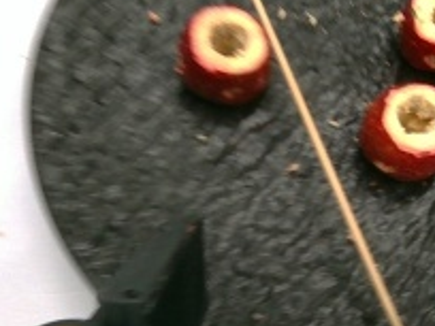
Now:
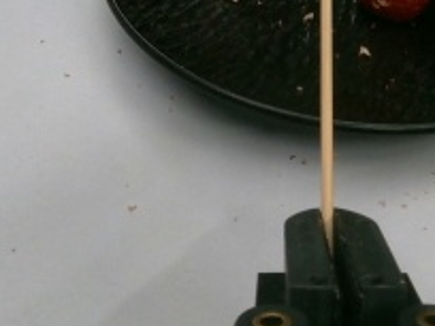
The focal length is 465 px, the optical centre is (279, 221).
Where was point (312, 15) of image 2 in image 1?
[297, 167]
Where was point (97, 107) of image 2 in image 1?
[28, 286]
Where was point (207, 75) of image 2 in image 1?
hidden
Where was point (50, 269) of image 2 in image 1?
out of view
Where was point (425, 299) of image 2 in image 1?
out of view
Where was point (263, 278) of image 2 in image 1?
out of view
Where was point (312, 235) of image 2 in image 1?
on the gripper
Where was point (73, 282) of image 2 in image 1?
out of view
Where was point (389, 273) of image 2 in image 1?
on the gripper
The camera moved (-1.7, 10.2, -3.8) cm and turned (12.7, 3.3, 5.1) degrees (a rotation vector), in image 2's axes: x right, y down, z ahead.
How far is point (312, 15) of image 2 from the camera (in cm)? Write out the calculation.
Same point in image 1: (297, 167)
Lens distortion: small
With the camera's turn undone = (297, 167) rotated by (-12.7, -3.3, -5.1) degrees = (270, 270)
Shift in y = 270 − 15 = 255 px
Pixels from centre = 270 − 221 = 49 px
Depth = (focal length × move down − pixels from centre × move ahead) / shift = (465 × 10.2 − 49 × (-3.8)) / 255 = (4743 − (-186.2)) / 255 = 4929.2 / 255 = 19.3 cm
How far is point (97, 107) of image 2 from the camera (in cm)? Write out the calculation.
Same point in image 1: (28, 286)
Lens distortion: small
With the camera's turn undone = (28, 286) rotated by (-12.7, -3.3, -5.1) degrees = (-13, 427)
Shift in y = 427 − 107 = 320 px
Pixels from centre = 427 − 221 = 206 px
Depth = (focal length × move down − pixels from centre × move ahead) / shift = (465 × 10.2 − 206 × (-3.8)) / 320 = (4743 − (-782.8)) / 320 = 5525.8 / 320 = 17.3 cm
